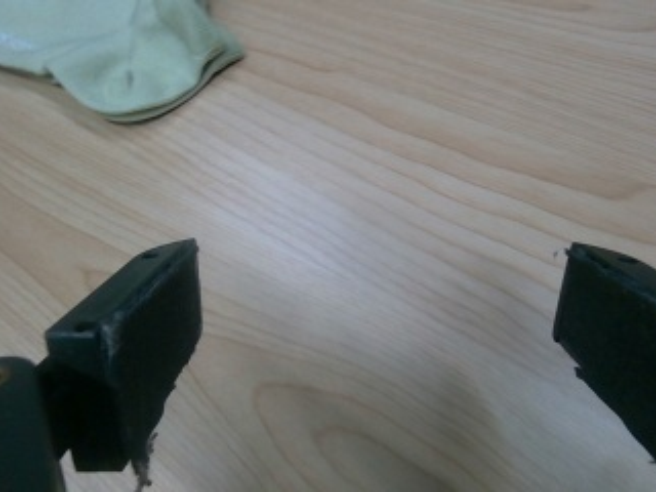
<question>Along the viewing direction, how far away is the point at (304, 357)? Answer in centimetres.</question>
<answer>13.5 centimetres</answer>
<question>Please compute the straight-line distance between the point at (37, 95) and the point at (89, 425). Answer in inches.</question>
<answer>7.9 inches</answer>
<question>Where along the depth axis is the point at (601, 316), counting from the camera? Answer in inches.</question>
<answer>3.2 inches</answer>
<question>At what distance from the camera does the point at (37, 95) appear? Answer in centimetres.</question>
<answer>21.0 centimetres</answer>
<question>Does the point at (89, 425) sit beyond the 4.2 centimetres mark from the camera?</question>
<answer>yes</answer>
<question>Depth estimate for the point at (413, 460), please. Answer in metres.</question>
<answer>0.118 metres</answer>
